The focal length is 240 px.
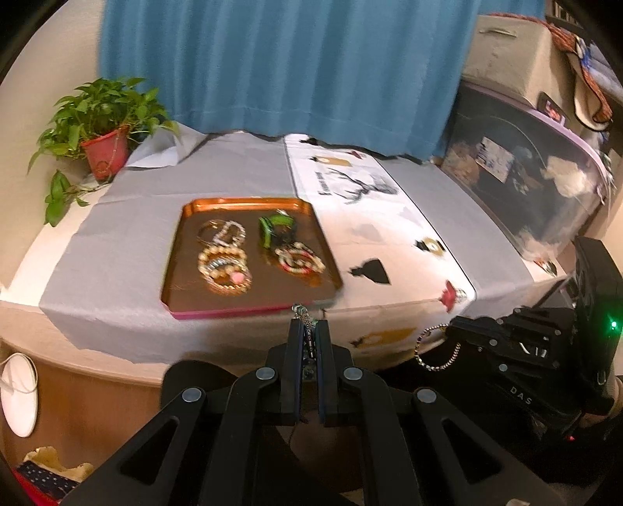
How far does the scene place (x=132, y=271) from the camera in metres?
0.300

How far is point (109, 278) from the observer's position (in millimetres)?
281

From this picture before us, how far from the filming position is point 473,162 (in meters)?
0.692

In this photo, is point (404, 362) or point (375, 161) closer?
point (404, 362)

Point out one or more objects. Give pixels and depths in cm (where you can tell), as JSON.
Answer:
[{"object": "dark beaded bracelet", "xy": [308, 335]}, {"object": "clear storage bin", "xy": [526, 175]}, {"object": "printed white runner", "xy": [370, 218], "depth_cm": 49.5}, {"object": "orange tray", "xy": [183, 218], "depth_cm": 38.9}, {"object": "potted green plant", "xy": [103, 129]}, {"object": "green-and-black watch", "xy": [275, 230], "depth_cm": 36.7}]

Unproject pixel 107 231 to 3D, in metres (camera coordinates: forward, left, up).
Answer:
(0.344, 0.399, 0.064)

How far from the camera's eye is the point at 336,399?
71mm

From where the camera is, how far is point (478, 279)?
423mm

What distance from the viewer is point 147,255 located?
328 millimetres

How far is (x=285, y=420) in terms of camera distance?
6.7 cm

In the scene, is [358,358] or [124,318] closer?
[124,318]

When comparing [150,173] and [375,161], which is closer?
[150,173]

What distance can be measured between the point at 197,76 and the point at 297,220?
1.994 feet

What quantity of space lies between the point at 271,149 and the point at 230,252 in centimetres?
47.7

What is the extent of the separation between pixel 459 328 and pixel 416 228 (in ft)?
1.239

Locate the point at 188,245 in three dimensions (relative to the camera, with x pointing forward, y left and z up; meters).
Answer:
(0.358, 0.199, 0.031)

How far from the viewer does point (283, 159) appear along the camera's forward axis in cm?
64.4

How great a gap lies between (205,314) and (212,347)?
0.266 feet
